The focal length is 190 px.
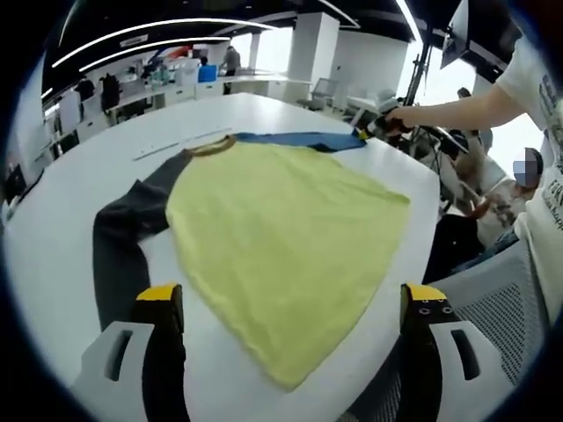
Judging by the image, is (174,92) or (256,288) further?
(174,92)

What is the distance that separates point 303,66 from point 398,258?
14.940 ft

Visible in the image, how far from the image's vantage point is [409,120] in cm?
38.8

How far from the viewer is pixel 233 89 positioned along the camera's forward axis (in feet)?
9.86

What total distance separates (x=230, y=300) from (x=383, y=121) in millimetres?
559

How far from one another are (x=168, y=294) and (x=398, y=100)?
2.017 feet

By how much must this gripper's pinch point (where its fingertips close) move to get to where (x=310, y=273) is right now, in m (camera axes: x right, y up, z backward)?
(0.026, -0.023, -0.072)

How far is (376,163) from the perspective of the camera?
17.50 inches

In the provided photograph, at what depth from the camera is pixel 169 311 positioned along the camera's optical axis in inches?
2.66

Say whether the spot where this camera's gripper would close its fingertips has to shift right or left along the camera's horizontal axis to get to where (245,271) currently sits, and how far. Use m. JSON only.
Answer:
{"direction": "left", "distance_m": 0.044}

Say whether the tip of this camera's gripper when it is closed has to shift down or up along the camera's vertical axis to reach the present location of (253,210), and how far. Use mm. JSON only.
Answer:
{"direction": "up", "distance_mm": 46}

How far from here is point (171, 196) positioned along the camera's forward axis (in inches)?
10.01

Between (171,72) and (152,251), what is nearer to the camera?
(152,251)

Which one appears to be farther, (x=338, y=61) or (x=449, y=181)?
(x=338, y=61)

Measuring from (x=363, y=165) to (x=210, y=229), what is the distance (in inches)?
14.37

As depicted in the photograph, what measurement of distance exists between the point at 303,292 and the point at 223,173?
240 mm

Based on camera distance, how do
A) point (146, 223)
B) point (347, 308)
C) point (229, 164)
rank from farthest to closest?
point (229, 164) → point (146, 223) → point (347, 308)

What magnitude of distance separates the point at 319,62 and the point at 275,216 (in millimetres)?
4551

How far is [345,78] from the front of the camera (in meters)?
3.88

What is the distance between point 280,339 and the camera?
0.456ft

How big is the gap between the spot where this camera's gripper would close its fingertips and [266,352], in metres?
0.08

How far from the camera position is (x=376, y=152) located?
19.97 inches

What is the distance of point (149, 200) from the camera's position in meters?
0.24

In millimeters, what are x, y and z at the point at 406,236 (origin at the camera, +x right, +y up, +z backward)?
(190, -48, -257)

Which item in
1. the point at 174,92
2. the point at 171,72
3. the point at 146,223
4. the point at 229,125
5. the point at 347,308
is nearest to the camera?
the point at 347,308

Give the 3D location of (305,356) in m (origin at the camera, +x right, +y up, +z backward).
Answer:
(0.015, -0.134, -0.128)

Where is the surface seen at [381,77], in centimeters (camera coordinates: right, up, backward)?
(222.8, 314.7, -330.2)
